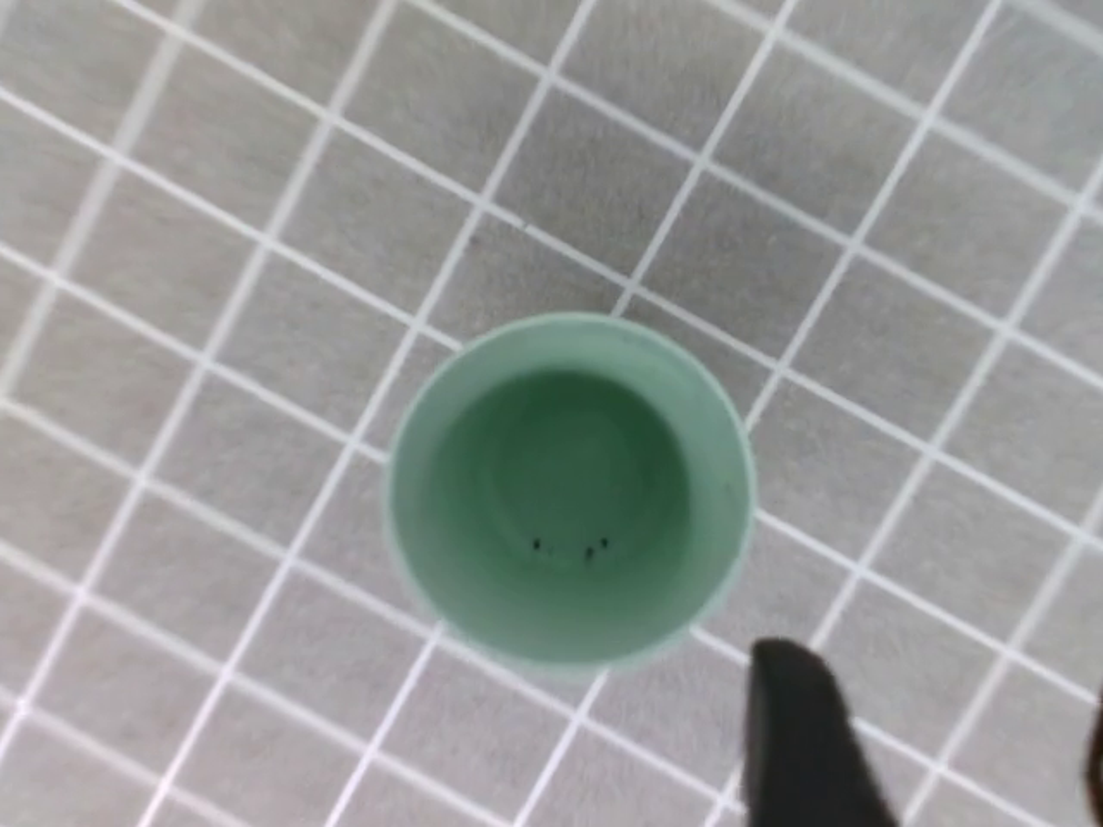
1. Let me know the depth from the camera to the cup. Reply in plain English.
By my estimate, the cup is 33.4 centimetres from the camera.
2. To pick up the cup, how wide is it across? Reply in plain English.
The breadth of the cup is about 8.5 centimetres.
